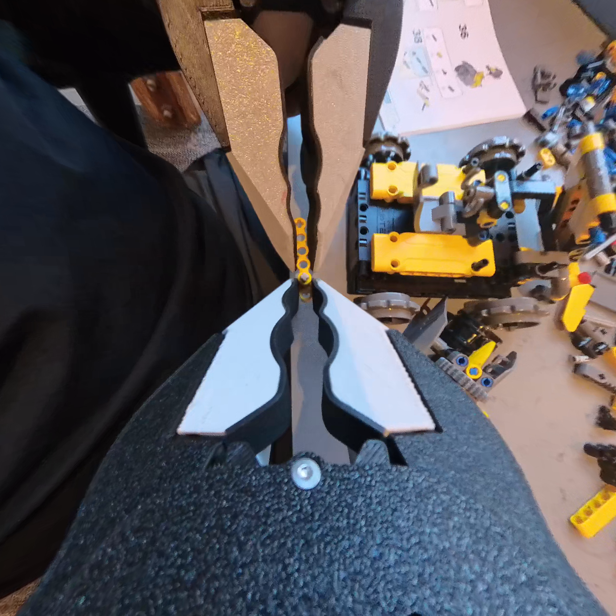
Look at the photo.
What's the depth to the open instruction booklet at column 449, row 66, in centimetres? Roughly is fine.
23 centimetres
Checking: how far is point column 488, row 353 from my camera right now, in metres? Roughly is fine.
0.14 metres
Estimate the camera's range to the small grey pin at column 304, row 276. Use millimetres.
136 millimetres
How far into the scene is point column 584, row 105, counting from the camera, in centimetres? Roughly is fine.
22 centimetres
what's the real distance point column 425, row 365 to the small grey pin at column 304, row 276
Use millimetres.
75 millimetres
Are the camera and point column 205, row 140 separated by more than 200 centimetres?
no
